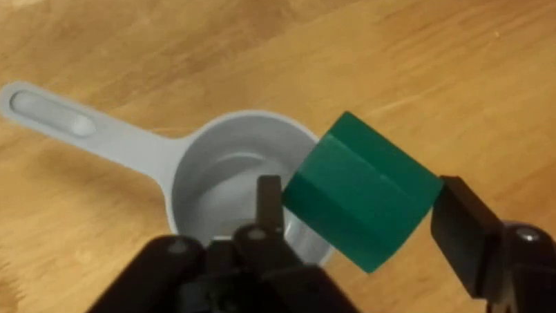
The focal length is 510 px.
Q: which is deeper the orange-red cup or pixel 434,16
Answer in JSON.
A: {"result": null}
